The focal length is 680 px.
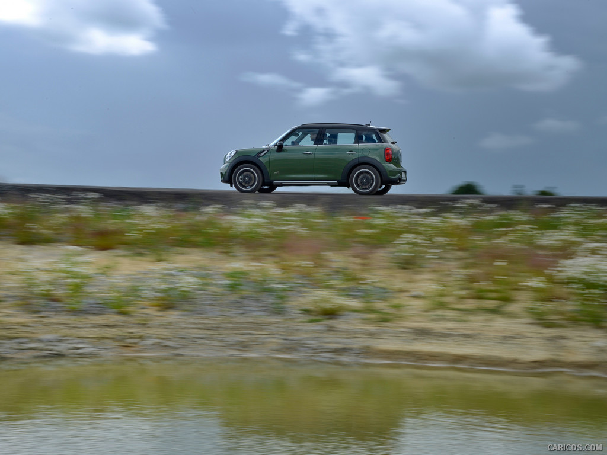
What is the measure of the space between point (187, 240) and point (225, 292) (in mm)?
2421

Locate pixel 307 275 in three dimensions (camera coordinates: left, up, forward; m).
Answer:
(-0.06, -0.61, 8.63)

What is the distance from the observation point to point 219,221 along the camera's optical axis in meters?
11.2

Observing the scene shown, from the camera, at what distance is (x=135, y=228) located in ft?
34.7

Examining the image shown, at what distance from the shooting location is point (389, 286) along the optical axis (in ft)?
27.3

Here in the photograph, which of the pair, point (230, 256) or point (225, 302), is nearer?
point (225, 302)

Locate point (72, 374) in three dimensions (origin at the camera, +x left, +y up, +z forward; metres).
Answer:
(2.02, -1.28, 5.91)

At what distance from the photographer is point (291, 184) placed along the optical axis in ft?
50.8

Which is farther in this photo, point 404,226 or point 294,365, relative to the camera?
point 404,226

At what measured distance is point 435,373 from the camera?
6027mm

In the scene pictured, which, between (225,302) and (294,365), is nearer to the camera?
(294,365)

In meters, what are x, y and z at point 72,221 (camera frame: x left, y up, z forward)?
(3.76, 0.10, 10.97)

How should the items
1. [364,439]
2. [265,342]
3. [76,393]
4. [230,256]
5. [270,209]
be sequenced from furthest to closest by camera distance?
[270,209]
[230,256]
[265,342]
[76,393]
[364,439]

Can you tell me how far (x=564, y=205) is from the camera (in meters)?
13.0

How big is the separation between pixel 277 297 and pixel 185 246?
8.87 feet

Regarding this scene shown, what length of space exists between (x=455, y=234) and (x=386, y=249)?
131cm

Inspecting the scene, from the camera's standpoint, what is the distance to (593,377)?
6059 millimetres

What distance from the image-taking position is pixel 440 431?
451 centimetres

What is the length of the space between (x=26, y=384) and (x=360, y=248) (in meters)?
5.36

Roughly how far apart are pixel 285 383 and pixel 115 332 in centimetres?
217

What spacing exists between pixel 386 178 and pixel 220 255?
629cm

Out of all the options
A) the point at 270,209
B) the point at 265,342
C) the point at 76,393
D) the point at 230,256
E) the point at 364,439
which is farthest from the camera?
the point at 270,209

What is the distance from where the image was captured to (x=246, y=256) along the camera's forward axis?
9.48 m
